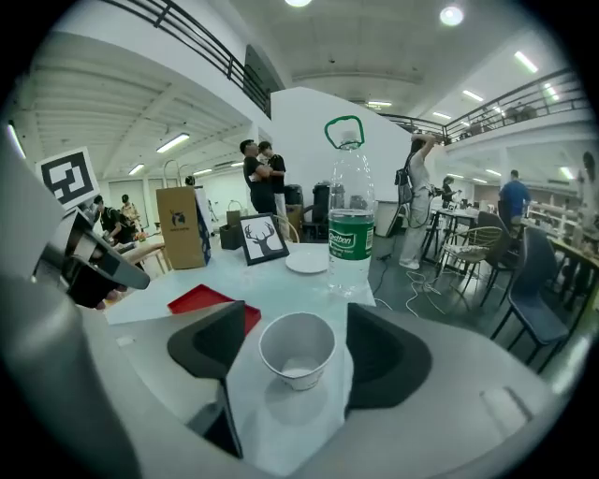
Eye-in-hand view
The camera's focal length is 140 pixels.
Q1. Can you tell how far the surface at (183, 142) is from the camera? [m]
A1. Roughly 2.673 meters.

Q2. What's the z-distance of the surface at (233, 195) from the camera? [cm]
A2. 431.0 centimeters.

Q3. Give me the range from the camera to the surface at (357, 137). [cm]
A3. Roughly 20.5 centimeters.

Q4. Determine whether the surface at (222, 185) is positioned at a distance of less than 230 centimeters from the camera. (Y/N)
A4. N

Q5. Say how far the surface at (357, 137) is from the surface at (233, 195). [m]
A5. Estimated: 4.819 meters.

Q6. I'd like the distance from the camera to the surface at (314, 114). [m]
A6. That's 2.534 meters.

